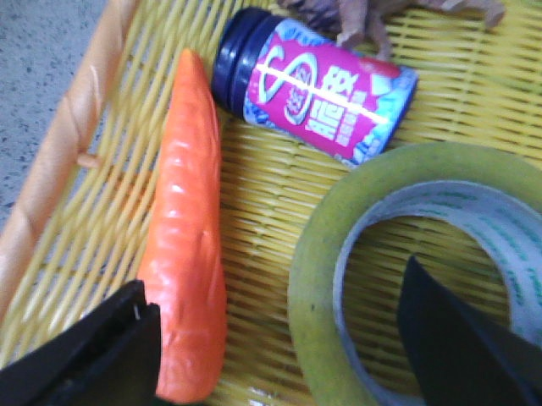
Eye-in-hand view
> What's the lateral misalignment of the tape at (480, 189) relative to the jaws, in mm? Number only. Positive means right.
72
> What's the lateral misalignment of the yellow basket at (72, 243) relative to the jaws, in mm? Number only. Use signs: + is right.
-78
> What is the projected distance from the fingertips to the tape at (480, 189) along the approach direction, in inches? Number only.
1.6
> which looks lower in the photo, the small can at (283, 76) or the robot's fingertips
The robot's fingertips.
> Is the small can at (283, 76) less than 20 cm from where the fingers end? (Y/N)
Y.
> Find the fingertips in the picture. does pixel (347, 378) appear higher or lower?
Lower.
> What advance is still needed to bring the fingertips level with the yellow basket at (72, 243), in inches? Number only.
1.8
